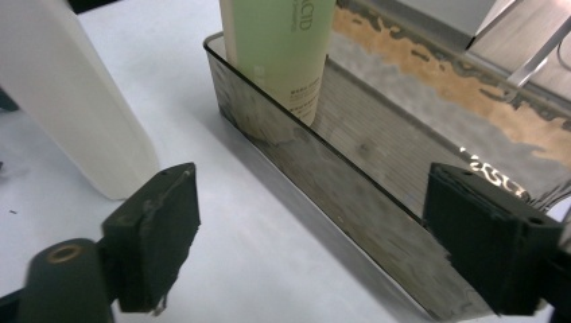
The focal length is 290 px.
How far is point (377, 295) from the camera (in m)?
0.202
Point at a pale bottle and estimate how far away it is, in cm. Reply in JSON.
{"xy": [73, 101], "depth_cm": 15.9}
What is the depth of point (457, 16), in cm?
141.0
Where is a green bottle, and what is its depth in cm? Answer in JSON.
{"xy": [283, 46], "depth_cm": 18.4}
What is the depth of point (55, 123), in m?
0.163
